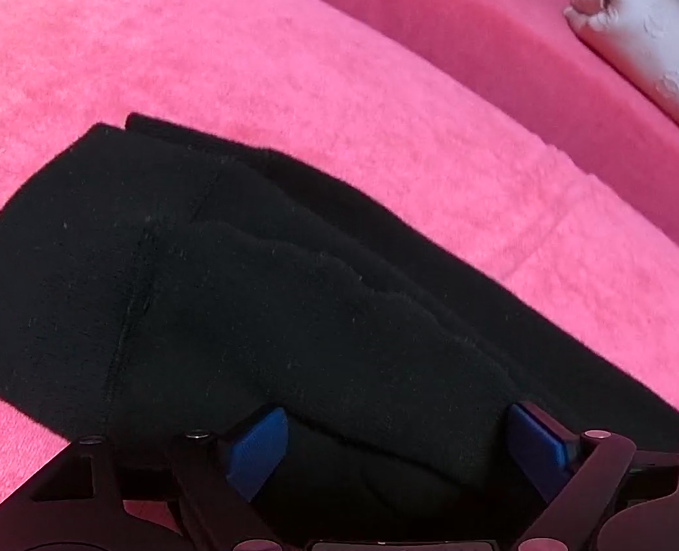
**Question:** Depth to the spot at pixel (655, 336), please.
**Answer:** ~11.5 in

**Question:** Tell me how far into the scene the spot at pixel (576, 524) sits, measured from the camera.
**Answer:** ~2.5 in

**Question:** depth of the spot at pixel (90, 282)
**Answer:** ~5.6 in

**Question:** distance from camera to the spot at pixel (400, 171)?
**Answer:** ~10.3 in

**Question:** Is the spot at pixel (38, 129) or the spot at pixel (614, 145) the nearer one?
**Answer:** the spot at pixel (38, 129)

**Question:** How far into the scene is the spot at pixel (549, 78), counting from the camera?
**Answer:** ~26.7 in

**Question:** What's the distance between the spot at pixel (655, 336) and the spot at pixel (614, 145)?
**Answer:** ~22.0 in

